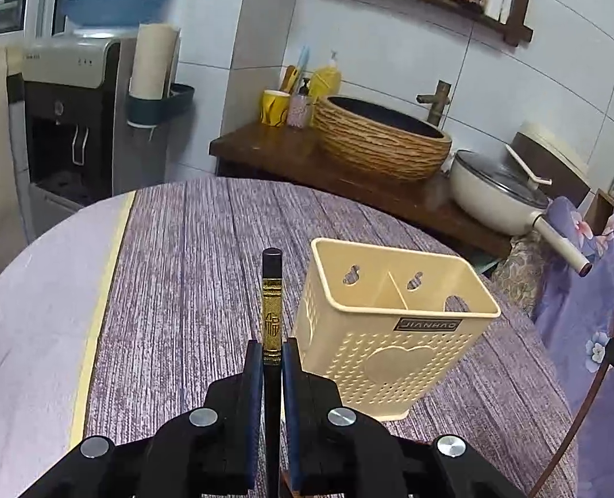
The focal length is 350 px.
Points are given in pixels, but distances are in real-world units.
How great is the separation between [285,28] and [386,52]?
1.121ft

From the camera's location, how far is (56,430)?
0.677 feet

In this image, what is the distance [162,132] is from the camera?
871 mm

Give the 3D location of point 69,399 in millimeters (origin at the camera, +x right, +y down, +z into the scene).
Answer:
(-203, 130, 234)

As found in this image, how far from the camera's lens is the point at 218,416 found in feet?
0.24

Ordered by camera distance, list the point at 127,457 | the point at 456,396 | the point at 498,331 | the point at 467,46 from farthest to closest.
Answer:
the point at 467,46 → the point at 498,331 → the point at 456,396 → the point at 127,457

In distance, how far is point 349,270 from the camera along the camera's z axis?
0.27 m

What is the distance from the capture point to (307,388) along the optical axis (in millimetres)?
86

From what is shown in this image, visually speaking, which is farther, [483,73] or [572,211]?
[483,73]

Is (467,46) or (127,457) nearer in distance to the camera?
(127,457)

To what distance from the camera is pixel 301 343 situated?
0.838ft

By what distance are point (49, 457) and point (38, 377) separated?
82 millimetres

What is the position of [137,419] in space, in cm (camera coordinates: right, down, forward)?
(-13.9, 14.3, 24.4)

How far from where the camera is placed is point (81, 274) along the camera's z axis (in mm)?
355

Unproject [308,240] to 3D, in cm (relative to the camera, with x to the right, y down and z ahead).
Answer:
(0.2, -1.4, 54.1)

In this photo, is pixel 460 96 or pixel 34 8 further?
pixel 460 96

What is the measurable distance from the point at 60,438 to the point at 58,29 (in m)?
1.02

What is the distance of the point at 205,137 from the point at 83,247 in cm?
58.8

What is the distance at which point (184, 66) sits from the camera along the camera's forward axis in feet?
2.63

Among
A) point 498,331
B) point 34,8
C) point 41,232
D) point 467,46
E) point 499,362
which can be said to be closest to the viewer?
point 499,362

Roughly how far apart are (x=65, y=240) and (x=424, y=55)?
1125 millimetres

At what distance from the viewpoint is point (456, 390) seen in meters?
0.36

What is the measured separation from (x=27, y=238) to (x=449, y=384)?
1132 mm
